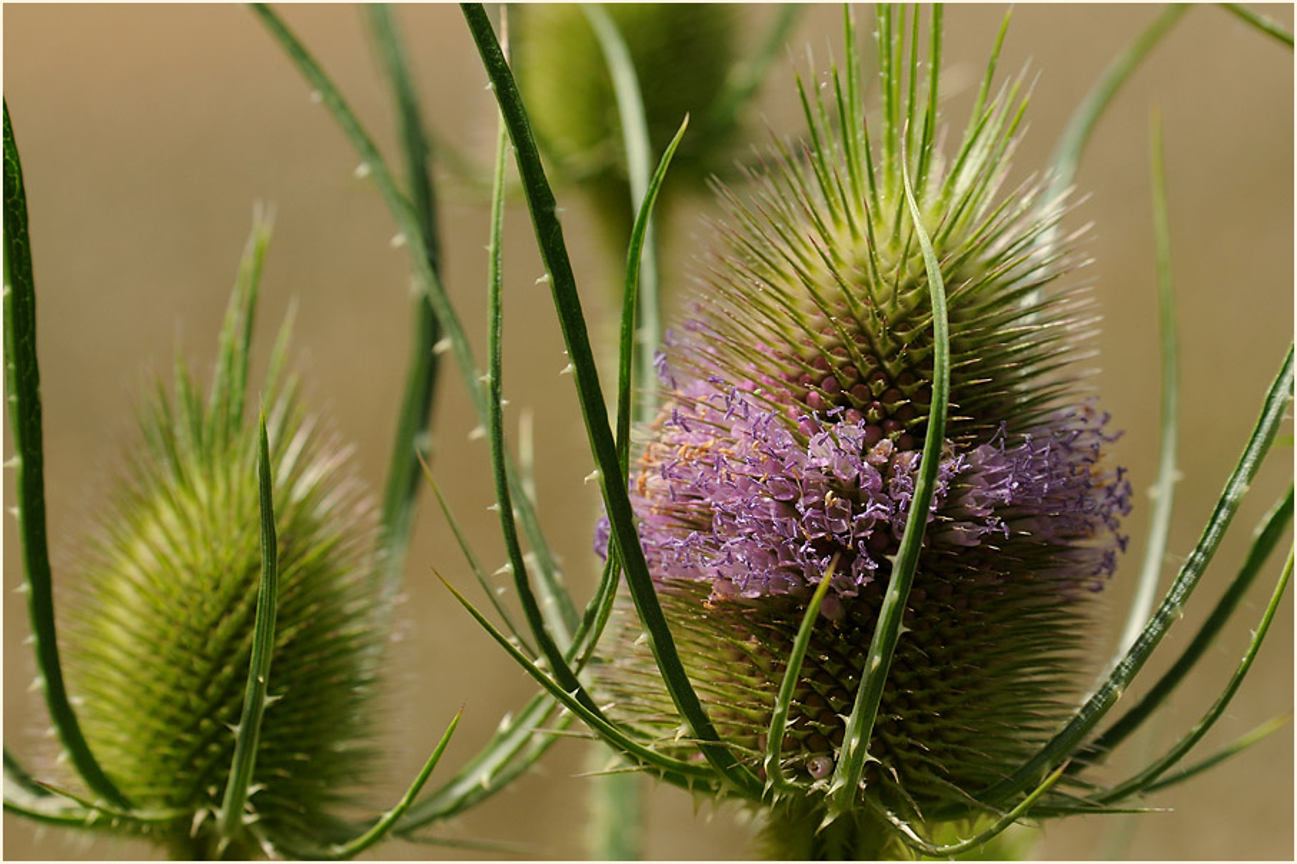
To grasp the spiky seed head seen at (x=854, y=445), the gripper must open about 4.3 centimetres.
